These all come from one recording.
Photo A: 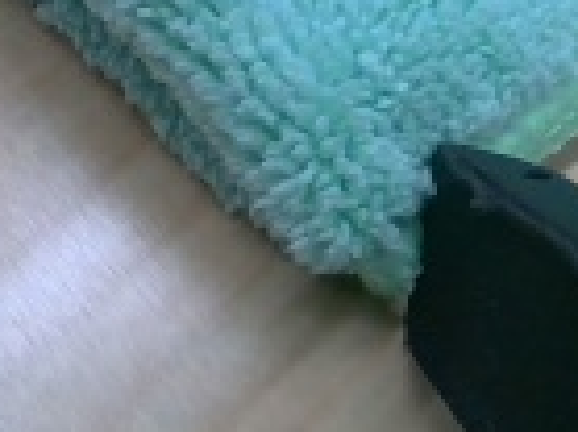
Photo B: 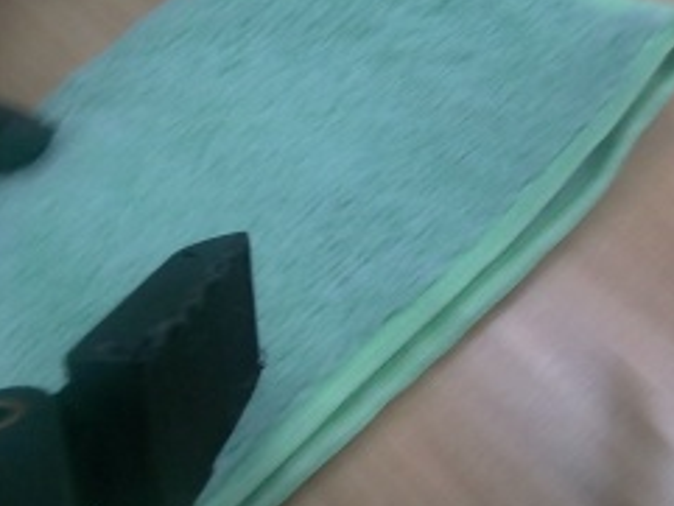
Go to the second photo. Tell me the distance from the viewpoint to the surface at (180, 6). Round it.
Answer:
18 centimetres
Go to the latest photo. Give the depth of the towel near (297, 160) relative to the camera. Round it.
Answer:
15 centimetres
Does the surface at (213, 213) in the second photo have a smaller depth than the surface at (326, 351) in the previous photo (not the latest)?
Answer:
no
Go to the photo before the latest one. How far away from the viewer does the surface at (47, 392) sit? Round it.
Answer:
10 centimetres
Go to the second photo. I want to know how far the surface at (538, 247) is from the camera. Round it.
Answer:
13 centimetres
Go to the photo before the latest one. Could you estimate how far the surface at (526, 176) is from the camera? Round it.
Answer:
9 centimetres
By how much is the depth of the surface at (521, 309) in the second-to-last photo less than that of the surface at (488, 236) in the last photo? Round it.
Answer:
5 centimetres
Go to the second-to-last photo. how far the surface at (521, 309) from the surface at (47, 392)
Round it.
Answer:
5 centimetres
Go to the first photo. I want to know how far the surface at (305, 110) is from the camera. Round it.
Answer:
9 centimetres
